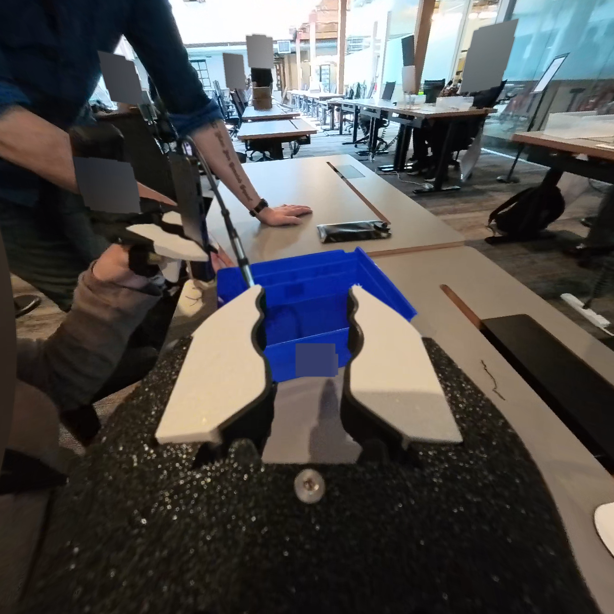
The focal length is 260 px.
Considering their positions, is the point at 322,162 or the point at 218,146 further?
the point at 322,162

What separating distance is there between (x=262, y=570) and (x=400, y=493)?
0.087ft

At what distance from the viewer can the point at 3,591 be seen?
20.3cm

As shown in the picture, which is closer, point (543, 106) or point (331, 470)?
point (331, 470)

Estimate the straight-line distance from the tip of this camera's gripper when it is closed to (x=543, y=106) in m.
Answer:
5.68

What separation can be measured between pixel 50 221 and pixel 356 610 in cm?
99.2

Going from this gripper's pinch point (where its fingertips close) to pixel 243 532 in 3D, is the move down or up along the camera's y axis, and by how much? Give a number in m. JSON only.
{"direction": "down", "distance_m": 0.048}

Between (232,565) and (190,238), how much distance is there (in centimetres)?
29.9

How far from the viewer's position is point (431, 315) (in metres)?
0.50

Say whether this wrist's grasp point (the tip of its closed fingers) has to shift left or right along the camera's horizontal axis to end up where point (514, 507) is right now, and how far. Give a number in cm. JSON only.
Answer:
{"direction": "right", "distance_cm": 4.0}

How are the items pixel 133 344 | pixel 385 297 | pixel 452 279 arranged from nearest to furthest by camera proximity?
pixel 385 297, pixel 452 279, pixel 133 344

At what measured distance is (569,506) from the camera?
0.904 ft

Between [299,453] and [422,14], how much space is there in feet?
18.89

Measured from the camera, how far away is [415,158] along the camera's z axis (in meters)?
3.36

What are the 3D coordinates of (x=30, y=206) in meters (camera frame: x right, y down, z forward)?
(-0.682, -0.247, 0.636)

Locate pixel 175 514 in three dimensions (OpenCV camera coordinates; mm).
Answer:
(-23, 37, 46)

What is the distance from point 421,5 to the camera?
3657 millimetres

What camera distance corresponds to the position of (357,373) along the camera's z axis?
0.08 m

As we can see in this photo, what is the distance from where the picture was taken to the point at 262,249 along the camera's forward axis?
72.3cm

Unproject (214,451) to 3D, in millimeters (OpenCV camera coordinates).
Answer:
(-23, 35, 63)

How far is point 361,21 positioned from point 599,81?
13.408ft

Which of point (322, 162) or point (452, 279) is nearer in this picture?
point (452, 279)

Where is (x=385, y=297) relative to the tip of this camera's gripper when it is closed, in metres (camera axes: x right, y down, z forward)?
(0.133, -0.007, 0.294)

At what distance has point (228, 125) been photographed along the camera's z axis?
4120 millimetres

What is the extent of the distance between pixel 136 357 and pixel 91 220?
0.30 m

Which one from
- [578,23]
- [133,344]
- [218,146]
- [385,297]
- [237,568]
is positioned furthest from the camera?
[578,23]

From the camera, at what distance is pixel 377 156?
459.3cm
